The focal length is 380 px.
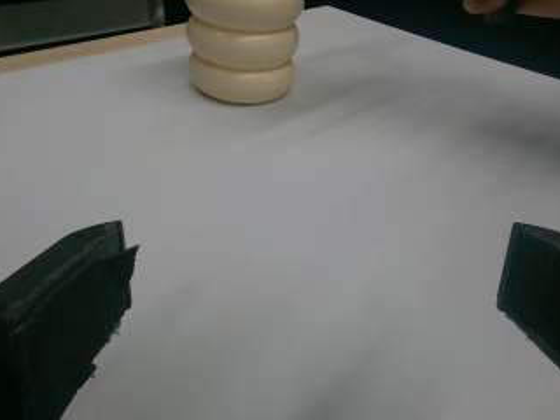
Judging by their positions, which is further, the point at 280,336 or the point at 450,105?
the point at 450,105

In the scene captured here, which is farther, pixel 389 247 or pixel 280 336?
pixel 389 247

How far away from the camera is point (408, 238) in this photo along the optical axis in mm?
242

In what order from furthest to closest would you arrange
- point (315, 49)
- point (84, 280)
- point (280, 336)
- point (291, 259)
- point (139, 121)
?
point (315, 49)
point (139, 121)
point (291, 259)
point (280, 336)
point (84, 280)

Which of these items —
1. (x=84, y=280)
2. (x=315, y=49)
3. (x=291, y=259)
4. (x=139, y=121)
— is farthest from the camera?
(x=315, y=49)

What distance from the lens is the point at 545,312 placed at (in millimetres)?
77

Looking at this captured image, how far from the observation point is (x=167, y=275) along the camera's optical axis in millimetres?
200

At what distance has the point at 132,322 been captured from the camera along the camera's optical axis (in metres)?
0.177

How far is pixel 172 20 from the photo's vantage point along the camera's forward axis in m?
1.846

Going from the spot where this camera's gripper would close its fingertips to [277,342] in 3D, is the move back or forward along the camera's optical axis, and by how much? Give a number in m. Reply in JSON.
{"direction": "forward", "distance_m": 0.066}

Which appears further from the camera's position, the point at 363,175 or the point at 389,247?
the point at 363,175

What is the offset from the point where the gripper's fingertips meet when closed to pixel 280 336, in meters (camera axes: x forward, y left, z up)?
(0.068, 0.010, -0.054)

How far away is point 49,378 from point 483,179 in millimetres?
321

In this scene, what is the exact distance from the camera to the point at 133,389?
155mm

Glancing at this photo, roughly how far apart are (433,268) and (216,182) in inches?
5.92

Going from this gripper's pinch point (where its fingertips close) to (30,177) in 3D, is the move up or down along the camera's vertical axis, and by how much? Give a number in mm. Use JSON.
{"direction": "up", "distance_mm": 28}

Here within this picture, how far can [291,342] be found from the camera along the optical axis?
0.179 m

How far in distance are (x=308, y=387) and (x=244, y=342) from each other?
3.5 centimetres

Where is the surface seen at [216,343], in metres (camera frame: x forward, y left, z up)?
(0.175, 0.029, -0.062)

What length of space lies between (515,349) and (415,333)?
0.168 feet

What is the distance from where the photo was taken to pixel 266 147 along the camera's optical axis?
0.303 m

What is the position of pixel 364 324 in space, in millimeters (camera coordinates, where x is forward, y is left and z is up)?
(191, -43, -58)

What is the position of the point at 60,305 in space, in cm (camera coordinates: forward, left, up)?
(6.3, 3.7, -1.6)

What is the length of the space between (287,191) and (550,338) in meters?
0.199

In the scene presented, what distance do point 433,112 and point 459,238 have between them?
0.618ft

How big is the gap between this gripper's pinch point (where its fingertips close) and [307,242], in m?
0.118

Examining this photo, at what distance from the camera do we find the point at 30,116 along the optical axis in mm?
302
